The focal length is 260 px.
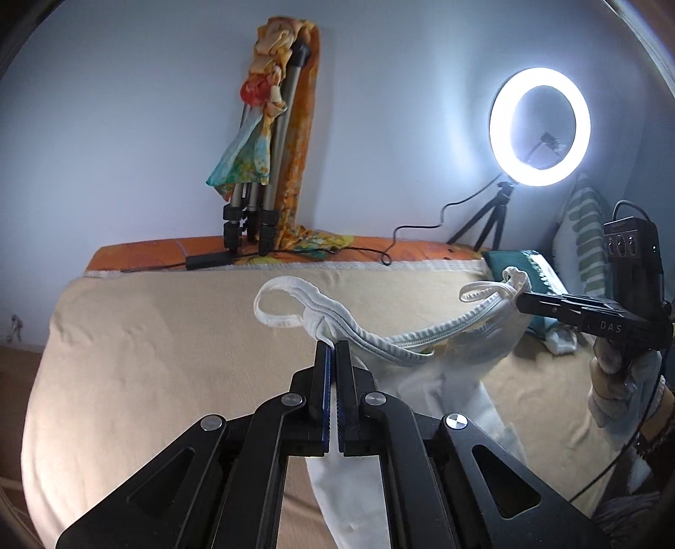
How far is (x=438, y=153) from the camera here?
40.5 centimetres

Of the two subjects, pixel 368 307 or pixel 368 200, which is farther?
pixel 368 200

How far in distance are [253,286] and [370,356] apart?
0.712 ft

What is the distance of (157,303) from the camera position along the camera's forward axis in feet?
0.834

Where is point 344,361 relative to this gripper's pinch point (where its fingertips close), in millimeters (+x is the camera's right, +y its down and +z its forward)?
(5, -2, -28)

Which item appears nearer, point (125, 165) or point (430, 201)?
point (125, 165)

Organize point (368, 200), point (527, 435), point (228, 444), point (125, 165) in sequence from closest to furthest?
point (228, 444) < point (527, 435) < point (125, 165) < point (368, 200)

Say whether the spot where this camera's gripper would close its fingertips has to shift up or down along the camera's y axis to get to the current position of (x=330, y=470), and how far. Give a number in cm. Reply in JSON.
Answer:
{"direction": "down", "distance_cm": 11.4}

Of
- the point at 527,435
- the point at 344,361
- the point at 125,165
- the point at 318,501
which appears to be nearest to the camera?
the point at 344,361

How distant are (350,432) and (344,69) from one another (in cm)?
39.6

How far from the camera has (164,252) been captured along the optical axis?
0.337 metres

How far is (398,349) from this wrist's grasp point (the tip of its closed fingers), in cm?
3.5

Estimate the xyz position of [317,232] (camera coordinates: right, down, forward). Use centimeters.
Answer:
(-2.6, -7.9, 42.7)

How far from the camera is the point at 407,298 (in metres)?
0.360

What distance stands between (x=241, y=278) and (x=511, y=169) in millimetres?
513

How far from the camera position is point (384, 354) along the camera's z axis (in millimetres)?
130

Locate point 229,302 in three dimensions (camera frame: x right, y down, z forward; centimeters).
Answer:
(-12.0, 2.5, 28.4)

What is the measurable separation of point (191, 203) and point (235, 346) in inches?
9.45

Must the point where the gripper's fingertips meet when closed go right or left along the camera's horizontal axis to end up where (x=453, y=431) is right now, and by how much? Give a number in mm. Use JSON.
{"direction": "right", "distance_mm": 34}

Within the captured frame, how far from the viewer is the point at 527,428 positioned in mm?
216

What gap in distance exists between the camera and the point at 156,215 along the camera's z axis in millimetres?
331

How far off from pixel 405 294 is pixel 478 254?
0.341 m

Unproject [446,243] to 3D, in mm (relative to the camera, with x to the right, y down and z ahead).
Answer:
(267, -87, 566)

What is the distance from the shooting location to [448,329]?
0.152m

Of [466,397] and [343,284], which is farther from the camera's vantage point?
[343,284]

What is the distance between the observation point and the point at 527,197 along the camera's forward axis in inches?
21.86

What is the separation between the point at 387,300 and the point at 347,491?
0.246m
